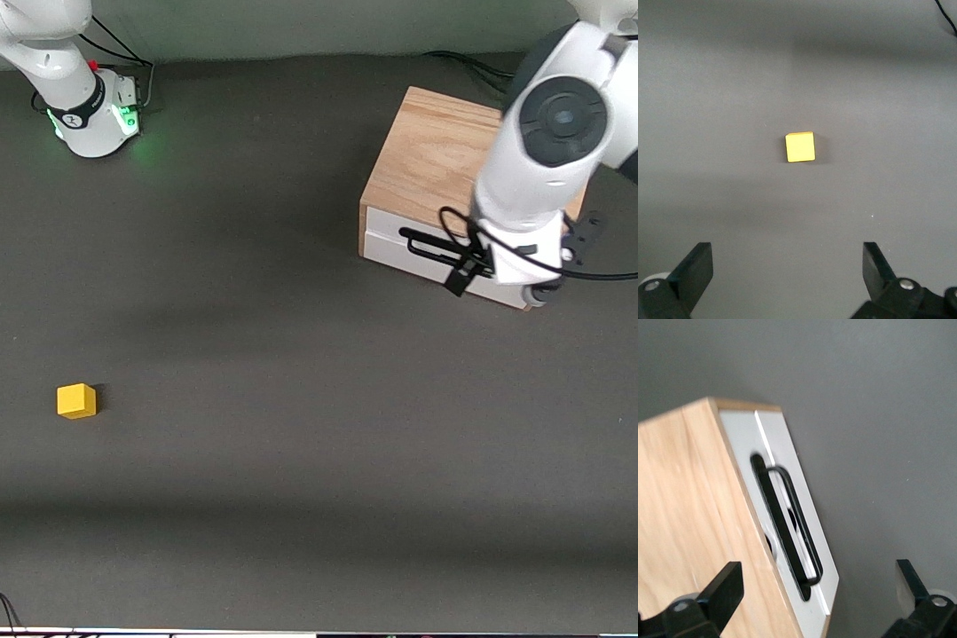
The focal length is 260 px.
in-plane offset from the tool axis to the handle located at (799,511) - 36 mm to the left, 7 mm up.
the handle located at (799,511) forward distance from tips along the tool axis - 163 mm.
